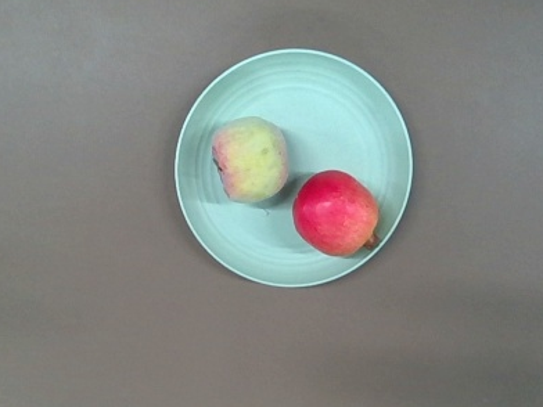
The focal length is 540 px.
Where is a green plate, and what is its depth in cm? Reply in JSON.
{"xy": [341, 101], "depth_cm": 51.4}
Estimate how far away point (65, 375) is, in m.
0.604
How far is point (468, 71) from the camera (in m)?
0.501
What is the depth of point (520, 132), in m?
0.507
